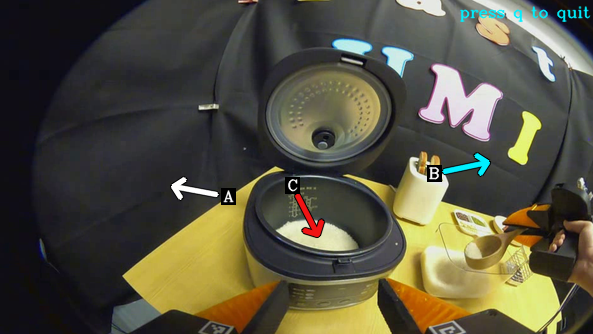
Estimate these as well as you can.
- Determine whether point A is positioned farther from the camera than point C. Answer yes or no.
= Yes
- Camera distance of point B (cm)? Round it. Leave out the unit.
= 60
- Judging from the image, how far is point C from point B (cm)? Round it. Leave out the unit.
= 85
